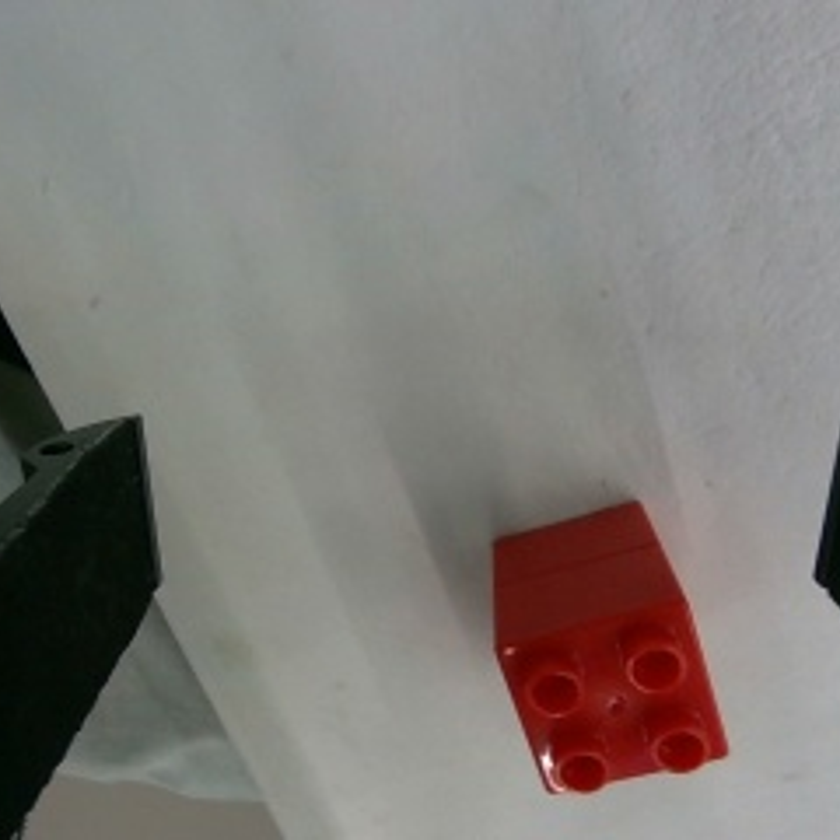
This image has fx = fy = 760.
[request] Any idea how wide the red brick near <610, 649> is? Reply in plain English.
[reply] I'd put it at 31 millimetres.
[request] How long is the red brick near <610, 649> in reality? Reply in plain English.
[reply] It's 47 millimetres long.
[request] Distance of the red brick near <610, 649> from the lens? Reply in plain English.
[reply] It's about 121 millimetres away.
